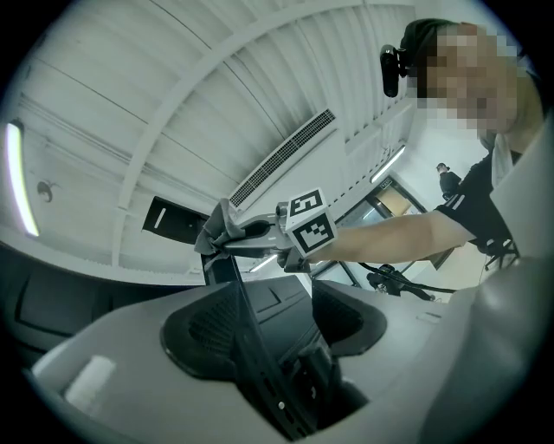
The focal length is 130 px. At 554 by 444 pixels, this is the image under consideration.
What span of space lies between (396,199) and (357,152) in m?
2.193

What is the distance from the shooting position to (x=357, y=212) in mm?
3390

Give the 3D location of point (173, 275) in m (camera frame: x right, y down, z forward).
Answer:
(-1.910, 1.040, 1.966)

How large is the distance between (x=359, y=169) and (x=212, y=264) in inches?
128.91

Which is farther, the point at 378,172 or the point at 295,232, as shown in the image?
the point at 378,172

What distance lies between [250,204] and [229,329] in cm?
145.9

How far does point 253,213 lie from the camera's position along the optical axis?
1604mm

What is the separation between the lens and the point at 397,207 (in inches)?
104.74

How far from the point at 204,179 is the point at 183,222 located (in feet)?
4.042

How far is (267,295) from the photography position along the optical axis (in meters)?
0.409

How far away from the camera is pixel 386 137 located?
195.6 cm

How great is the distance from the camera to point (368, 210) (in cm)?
322.5

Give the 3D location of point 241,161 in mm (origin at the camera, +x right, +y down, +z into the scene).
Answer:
(-365, -622, 1312)

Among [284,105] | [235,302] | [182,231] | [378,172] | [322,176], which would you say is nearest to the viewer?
[235,302]

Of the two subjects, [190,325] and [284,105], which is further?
[284,105]

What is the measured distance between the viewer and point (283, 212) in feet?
0.742

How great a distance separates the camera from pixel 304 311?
1.511 feet

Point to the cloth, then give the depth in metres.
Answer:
(208, 239), 0.221 metres
